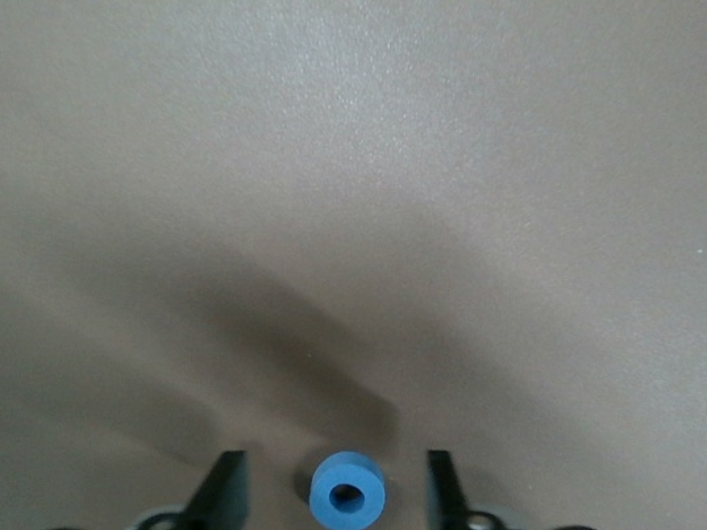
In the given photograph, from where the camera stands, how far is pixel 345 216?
0.16 m

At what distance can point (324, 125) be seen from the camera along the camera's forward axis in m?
0.15

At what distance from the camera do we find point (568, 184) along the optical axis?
155 mm

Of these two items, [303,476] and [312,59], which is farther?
[303,476]

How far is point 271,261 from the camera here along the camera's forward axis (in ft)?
0.52

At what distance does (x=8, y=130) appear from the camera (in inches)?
5.94

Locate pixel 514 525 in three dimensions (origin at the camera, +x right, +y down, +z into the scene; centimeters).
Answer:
(5.6, 9.1, 17.2)

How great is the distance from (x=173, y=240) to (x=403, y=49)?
0.09 meters

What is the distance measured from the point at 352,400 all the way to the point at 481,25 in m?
0.12

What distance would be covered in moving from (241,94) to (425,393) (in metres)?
0.11

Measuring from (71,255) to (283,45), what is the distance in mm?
89

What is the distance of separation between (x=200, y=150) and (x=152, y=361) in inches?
2.67

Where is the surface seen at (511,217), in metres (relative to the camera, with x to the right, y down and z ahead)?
(0.049, -0.015, 0.156)

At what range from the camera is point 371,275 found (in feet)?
0.52

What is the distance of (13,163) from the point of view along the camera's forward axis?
152 mm

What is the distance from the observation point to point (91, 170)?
0.15 metres

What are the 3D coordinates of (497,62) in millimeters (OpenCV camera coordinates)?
(42, -59, 149)

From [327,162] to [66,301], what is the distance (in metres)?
0.09

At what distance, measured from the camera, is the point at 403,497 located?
0.17 m
